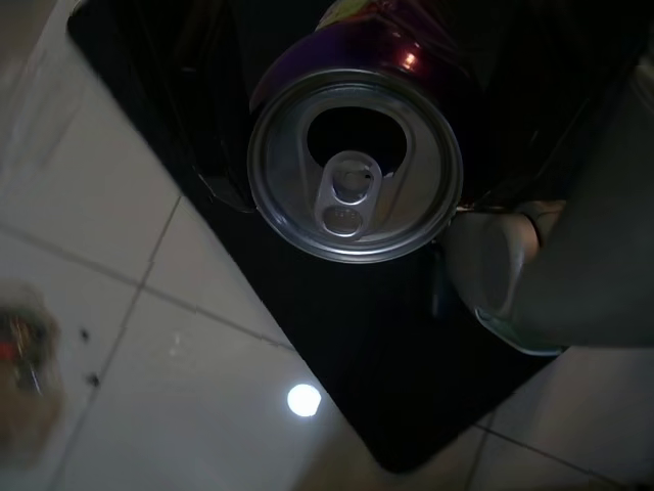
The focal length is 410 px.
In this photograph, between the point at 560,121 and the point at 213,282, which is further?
the point at 213,282

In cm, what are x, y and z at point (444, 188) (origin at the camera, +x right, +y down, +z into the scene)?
(2.5, -1.4, 8.7)

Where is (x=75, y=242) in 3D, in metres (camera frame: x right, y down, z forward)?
(-0.419, -0.014, 0.666)

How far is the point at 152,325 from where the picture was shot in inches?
26.97

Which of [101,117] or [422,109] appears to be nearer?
[422,109]

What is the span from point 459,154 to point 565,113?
0.066 feet

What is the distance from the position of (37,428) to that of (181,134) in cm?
79.1

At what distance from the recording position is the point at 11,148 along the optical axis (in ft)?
2.200

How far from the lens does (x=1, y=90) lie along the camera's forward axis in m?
0.670

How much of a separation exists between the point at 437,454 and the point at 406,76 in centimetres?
67.9

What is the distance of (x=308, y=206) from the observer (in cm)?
9.4

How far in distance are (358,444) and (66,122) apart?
2.364ft

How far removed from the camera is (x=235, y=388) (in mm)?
668

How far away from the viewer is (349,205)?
8.5 cm

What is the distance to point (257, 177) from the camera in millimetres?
90

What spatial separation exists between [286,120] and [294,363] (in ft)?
2.027

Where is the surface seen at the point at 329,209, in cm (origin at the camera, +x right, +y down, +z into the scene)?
(0.1, -0.9, 8.6)

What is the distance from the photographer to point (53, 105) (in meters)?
0.673

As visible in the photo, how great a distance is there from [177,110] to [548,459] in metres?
0.760

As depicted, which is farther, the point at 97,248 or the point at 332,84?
the point at 97,248

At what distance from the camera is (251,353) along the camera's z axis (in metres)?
0.668
